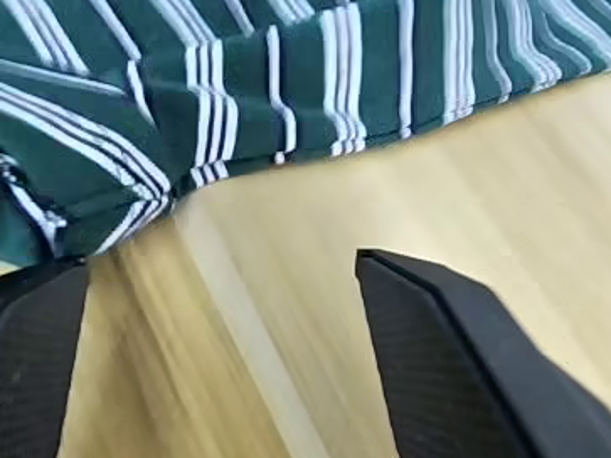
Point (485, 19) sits 0.177 m from the camera.
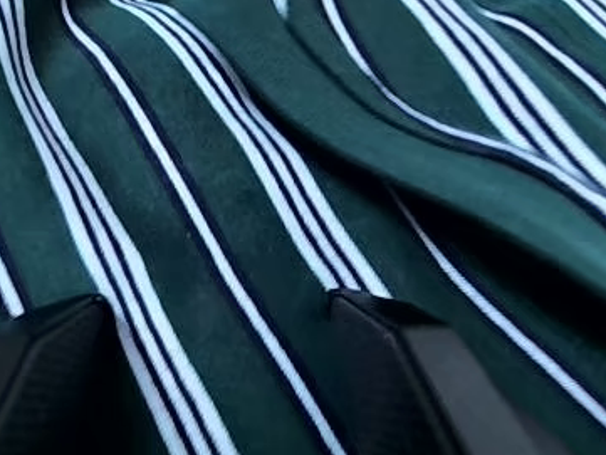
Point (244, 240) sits 0.105 m from the camera.
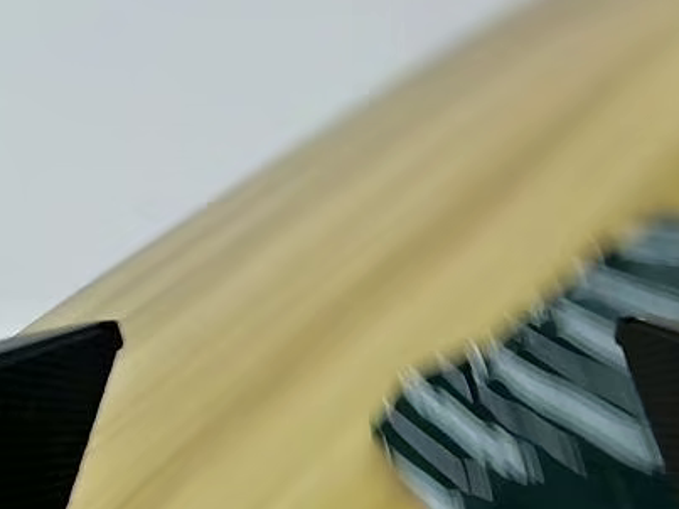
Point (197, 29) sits 0.615 m from the camera.
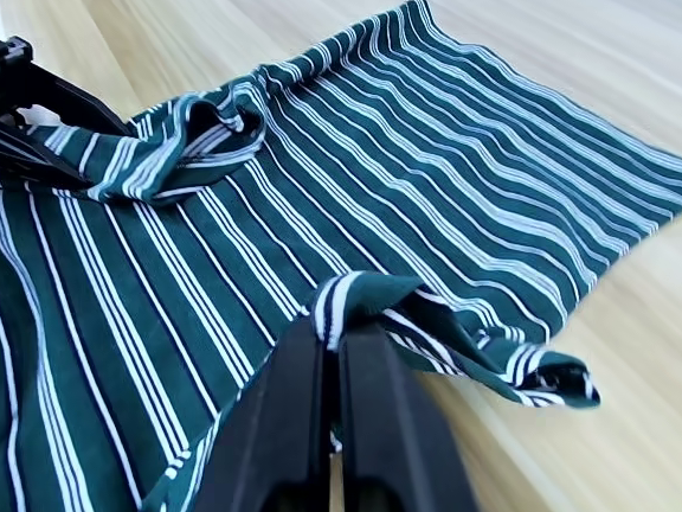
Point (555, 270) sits 0.187 m from the camera.
